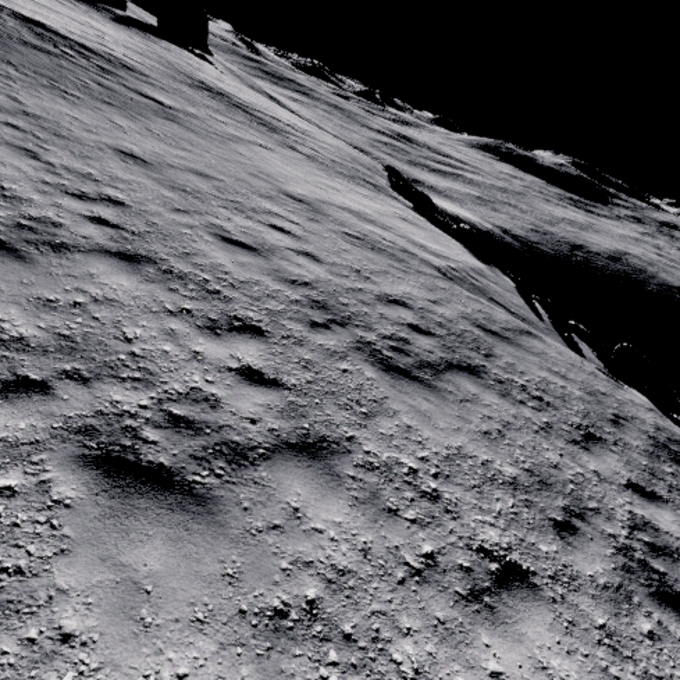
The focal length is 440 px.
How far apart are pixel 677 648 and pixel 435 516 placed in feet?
8.20

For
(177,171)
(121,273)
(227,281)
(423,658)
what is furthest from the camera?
(177,171)

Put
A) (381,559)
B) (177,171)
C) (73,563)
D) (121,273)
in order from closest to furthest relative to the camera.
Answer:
(73,563)
(381,559)
(121,273)
(177,171)

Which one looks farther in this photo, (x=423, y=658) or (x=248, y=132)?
(x=248, y=132)

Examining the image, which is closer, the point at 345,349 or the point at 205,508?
the point at 205,508

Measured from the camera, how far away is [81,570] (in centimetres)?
281

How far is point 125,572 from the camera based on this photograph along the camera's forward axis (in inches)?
115

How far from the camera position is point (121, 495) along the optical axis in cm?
334

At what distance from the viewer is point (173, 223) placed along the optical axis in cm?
808

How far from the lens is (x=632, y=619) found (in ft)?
15.0

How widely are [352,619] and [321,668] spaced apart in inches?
17.1

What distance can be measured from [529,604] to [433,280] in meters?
8.44

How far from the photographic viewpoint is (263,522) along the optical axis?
3.69 m

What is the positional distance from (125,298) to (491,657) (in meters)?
5.30

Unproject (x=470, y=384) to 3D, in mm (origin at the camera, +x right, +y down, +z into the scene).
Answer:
(2095, 716, 7446)

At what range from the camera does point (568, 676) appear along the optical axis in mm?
3739

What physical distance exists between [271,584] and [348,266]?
753cm

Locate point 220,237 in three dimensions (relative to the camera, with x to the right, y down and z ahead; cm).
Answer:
(-234, -200, 843)

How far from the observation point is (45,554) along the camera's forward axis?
2791 mm

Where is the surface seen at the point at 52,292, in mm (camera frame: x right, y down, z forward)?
(-3405, -563, 4990)

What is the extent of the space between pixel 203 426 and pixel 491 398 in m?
4.82

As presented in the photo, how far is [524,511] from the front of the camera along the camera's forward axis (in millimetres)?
5278

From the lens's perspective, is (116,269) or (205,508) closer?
(205,508)
